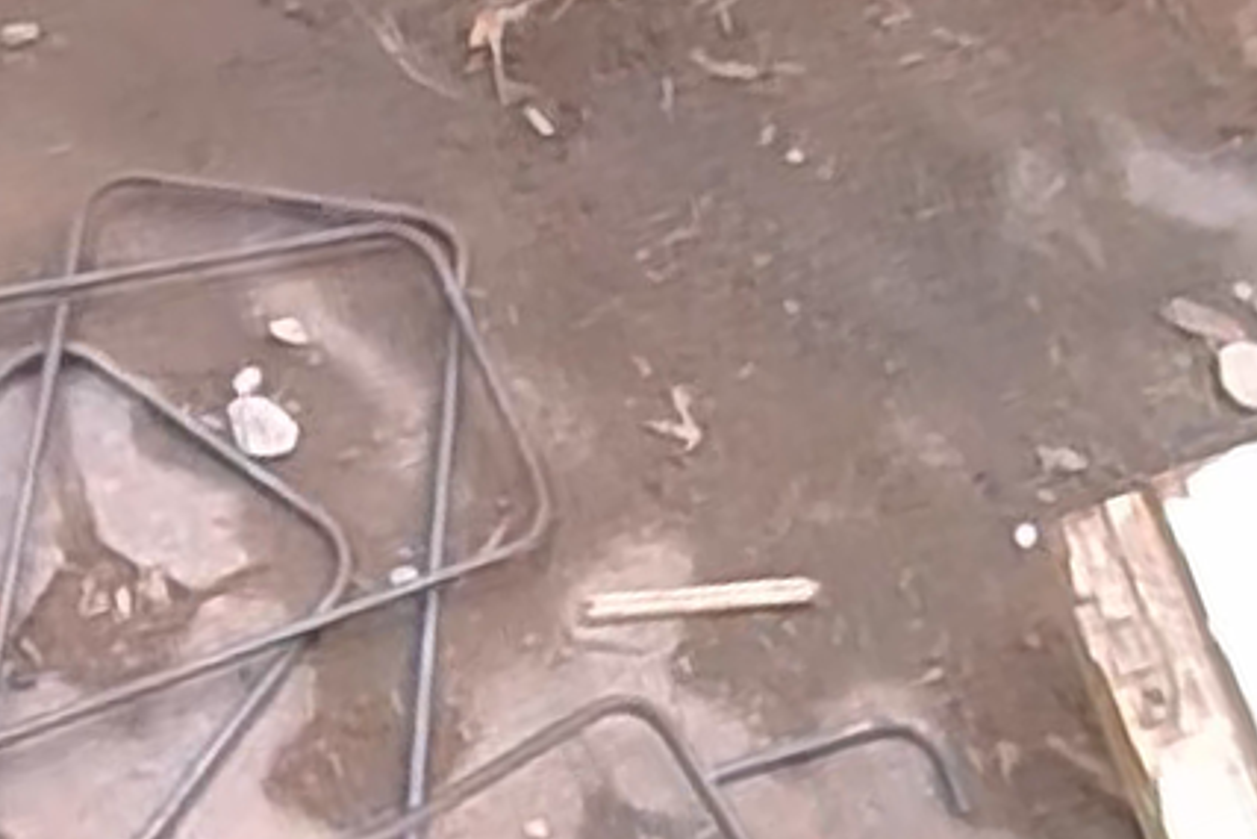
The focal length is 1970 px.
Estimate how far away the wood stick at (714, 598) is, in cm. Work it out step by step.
Edges: (579, 610), (820, 592)
True span ≈ 9.1 cm
Apparent span = √((820 - 579)² + (610 - 592)²) = 242 px
Depth = focal length · true span / apparent span = 1970 · 9.1 / 242 = 74.1 cm
